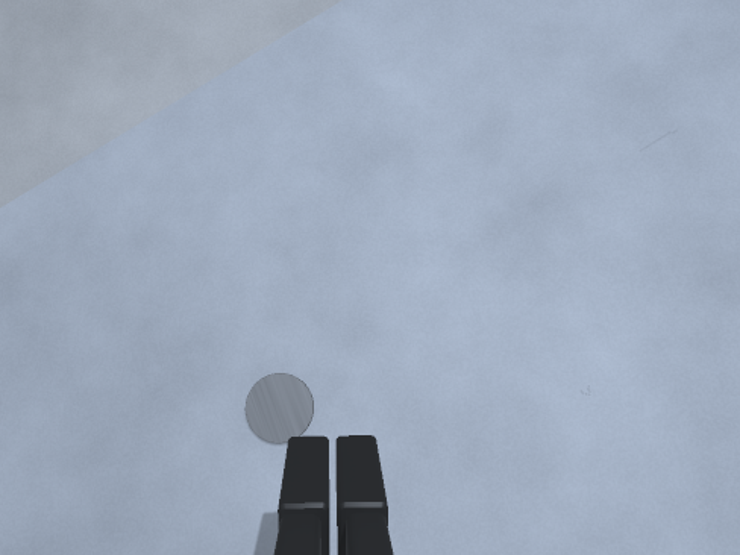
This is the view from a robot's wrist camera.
How much further from the camera does the spot at pixel 598,55 appear to be than the coin @ 279,407? No need to be exact. Use a full sentence.
In this image, the spot at pixel 598,55 is behind the coin @ 279,407 by roughly 27 mm.
Please report the distance between the lens and the spot at pixel 388,266. No need to be exact. Use a full sentence.
The z-distance from the camera to the spot at pixel 388,266 is 166 mm.
For the log: distance between the spot at pixel 213,28 and the coin @ 279,407? No need to be exact. Use a full sentence.
Measured point to point, the spot at pixel 213,28 and the coin @ 279,407 are 137 mm apart.
What's the depth of the spot at pixel 637,220 in this frame? No need to be exact. Use a full sentence.
The spot at pixel 637,220 sits 167 mm from the camera.
What distance separates the spot at pixel 684,96 from the camera? No need to be exact. Use a full sentence.
The spot at pixel 684,96 appears at a camera distance of 176 mm.
Roughly how much farther back than the spot at pixel 322,316 is the spot at pixel 213,28? No need to be exact. Use a full sentence.
The difference in camera distance, the spot at pixel 213,28 minus the spot at pixel 322,316, is 28 mm.
